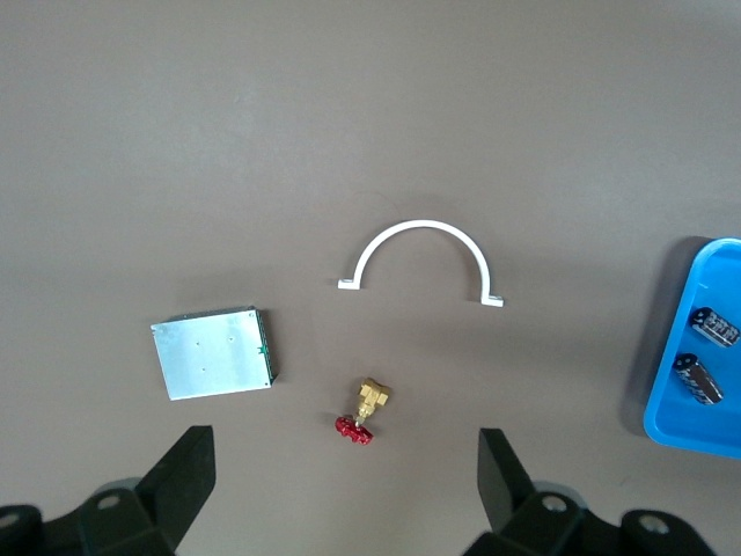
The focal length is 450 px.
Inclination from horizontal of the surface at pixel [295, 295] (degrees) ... 0°
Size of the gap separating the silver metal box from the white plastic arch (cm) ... 10cm
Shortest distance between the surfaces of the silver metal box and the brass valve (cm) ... 11cm
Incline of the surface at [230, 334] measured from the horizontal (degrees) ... 0°
